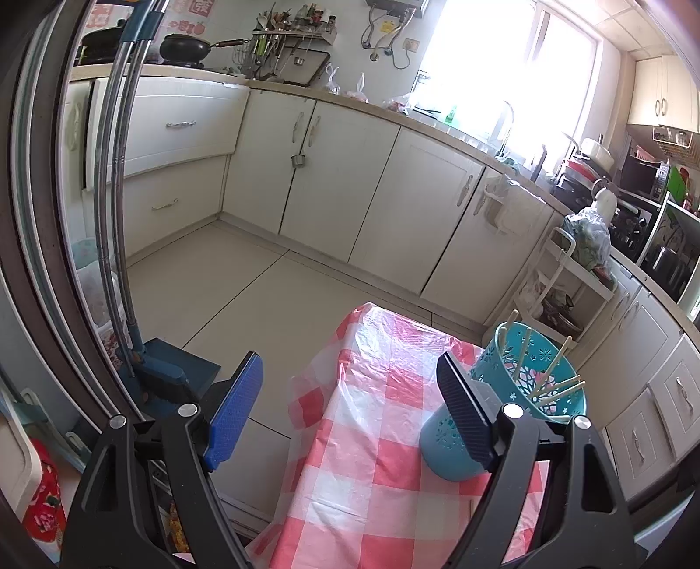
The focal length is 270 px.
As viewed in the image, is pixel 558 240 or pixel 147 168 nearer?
pixel 147 168

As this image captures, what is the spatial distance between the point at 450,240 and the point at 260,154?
36.50 inches

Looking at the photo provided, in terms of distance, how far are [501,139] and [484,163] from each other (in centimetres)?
66.2

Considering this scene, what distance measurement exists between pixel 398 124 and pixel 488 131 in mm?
787

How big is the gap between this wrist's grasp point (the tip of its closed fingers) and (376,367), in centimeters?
22.5

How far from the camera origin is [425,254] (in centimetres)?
112.6

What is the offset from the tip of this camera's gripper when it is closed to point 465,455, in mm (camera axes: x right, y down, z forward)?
(112, 128, 70)

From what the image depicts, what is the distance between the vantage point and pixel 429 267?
115.1cm

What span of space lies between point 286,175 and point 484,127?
118.6cm

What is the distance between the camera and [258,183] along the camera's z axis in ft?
3.82

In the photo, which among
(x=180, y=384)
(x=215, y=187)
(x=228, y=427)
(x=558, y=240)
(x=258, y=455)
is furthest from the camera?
(x=215, y=187)

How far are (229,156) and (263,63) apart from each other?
0.71 metres

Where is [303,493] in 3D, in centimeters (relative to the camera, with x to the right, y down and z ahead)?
(-3.9, 18.4, 18.2)

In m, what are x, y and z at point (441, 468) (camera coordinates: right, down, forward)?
(0.100, 0.197, 0.227)

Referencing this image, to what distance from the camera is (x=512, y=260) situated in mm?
1013

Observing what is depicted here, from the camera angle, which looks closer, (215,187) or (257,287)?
(257,287)

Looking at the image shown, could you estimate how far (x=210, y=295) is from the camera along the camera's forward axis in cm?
90.8

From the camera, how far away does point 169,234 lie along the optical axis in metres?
0.99

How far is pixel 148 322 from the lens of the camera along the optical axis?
0.70 metres

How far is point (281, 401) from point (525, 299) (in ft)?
3.16

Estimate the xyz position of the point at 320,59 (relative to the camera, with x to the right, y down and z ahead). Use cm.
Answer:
(-16.4, -130.9, 115.6)

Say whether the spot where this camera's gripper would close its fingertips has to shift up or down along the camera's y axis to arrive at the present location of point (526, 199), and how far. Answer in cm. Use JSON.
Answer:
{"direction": "up", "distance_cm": 33.4}

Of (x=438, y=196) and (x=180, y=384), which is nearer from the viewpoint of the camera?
(x=180, y=384)

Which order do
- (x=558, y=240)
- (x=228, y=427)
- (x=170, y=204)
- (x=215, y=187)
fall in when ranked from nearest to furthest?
(x=228, y=427) < (x=558, y=240) < (x=170, y=204) < (x=215, y=187)

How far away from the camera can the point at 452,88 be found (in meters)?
1.19

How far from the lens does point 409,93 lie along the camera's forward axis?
3.598 ft

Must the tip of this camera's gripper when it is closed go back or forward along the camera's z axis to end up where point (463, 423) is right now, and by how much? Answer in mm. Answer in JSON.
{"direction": "back", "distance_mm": 49}
